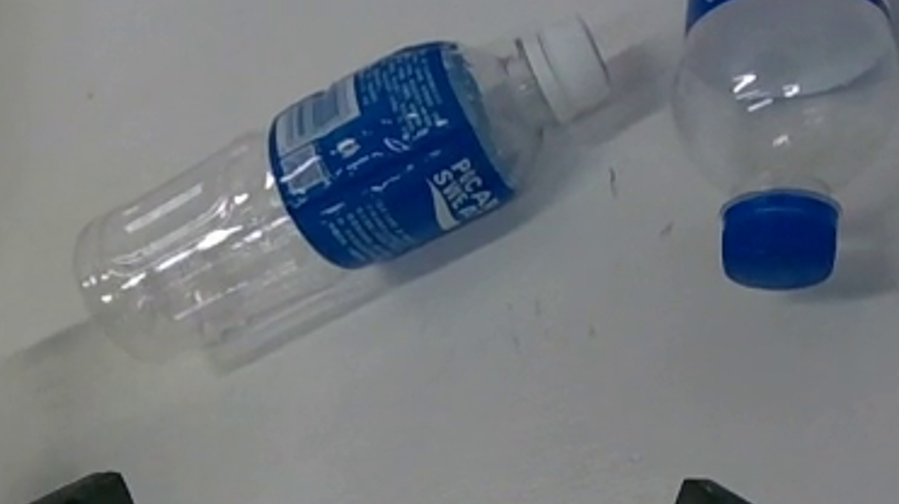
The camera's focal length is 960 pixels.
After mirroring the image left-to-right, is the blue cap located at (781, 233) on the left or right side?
Left
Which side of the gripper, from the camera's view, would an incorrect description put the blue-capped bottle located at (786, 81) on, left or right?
Left
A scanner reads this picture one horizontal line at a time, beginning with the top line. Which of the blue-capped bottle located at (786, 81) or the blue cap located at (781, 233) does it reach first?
The blue-capped bottle
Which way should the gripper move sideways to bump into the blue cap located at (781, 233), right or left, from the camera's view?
Right
